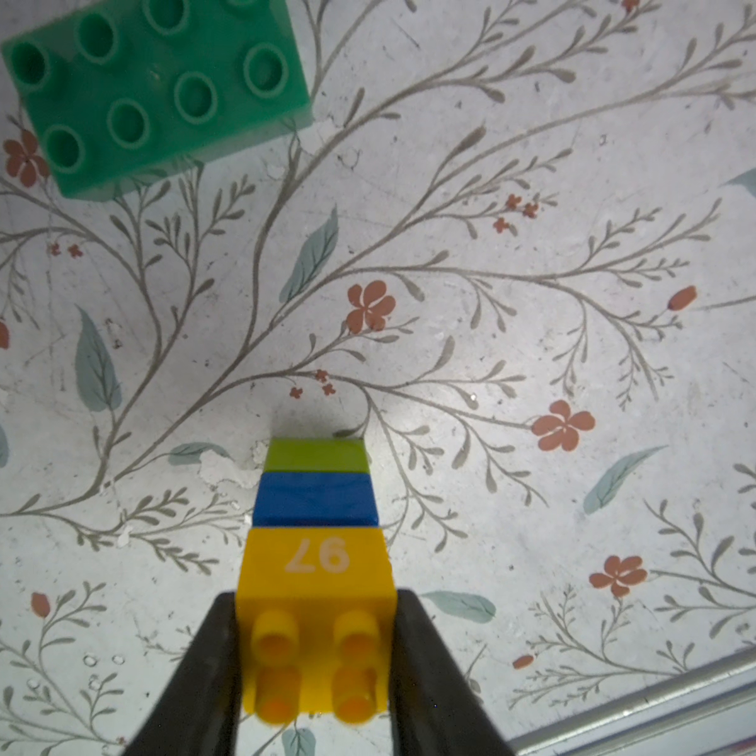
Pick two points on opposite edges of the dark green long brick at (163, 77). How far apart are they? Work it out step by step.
Actual size: about 5.9 cm
Edges: (32, 126), (292, 30)
Apparent size = sqrt((292 - 32)^2 + (126 - 30)^2) = 277 px
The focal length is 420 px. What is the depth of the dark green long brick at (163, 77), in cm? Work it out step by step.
Depth = focal length * actual size / apparent size = 420 * 5.9 / 277 = 8.9 cm
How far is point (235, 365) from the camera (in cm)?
13.0
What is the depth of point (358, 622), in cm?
7.8
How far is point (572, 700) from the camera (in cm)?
17.0
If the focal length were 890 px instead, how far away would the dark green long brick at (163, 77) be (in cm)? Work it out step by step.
Depth = focal length * actual size / apparent size = 890 * 5.9 / 277 = 19.0 cm
